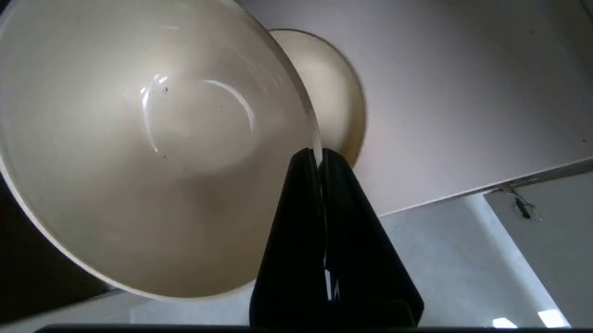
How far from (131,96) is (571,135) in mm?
259

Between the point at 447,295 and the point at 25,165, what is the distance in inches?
23.60

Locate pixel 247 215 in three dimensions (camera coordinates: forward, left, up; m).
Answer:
(0.176, 0.028, -0.028)

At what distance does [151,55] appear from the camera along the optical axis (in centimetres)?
16.3

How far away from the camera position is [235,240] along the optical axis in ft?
0.57

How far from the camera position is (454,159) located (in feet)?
0.67

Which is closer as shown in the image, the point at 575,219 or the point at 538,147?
the point at 538,147

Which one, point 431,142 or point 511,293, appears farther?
point 511,293

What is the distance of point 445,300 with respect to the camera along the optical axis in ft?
1.75

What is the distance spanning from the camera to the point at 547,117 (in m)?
0.19

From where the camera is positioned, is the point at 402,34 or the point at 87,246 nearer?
the point at 87,246

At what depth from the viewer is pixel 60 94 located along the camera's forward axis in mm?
154

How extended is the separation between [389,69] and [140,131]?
0.581ft

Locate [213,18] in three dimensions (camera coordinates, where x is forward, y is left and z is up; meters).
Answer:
(0.137, 0.037, 0.066)

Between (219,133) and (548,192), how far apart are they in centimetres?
30.5

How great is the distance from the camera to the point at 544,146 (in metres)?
0.19

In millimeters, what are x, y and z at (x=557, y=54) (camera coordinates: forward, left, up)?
(190, -163, 70)

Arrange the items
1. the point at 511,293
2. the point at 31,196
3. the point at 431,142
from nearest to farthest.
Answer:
the point at 31,196
the point at 431,142
the point at 511,293

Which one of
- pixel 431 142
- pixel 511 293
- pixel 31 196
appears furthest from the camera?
pixel 511 293

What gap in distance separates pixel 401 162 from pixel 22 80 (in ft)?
0.72

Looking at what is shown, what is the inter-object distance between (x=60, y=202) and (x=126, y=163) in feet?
0.12

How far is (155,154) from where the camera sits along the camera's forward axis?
0.18m

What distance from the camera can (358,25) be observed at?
0.24 m
